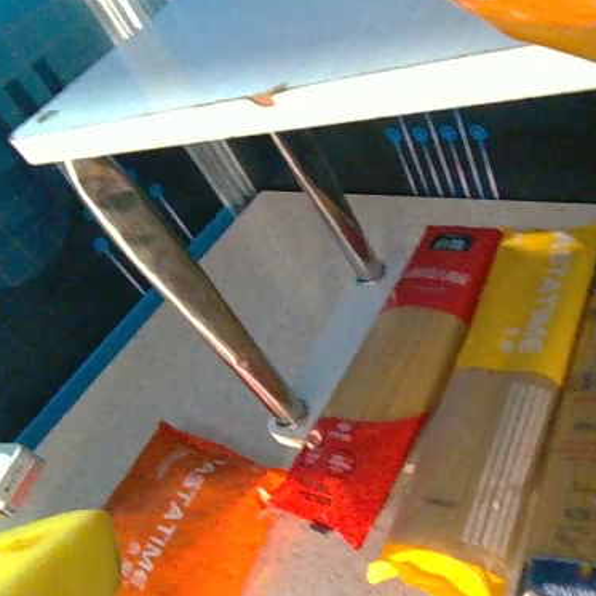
Which way should the end effector shift to line up with the long narrow yellow spaghetti pack located at (452, 548), left or right?
A: right
B: left
A
Are my fingertips within 0.15 m of the red pack located at (342, 476)?
A: No
B: Yes
A
Looking at the wrist camera feed, what's the up/down separation between the long narrow yellow spaghetti pack located at (452, 548) and the gripper's pointing line?
A: up 0.205 m
B: down 0.205 m
B
i need the depth for the long narrow yellow spaghetti pack located at (452, 548)
A: 0.678 m
B: 1.306 m
C: 0.352 m
C
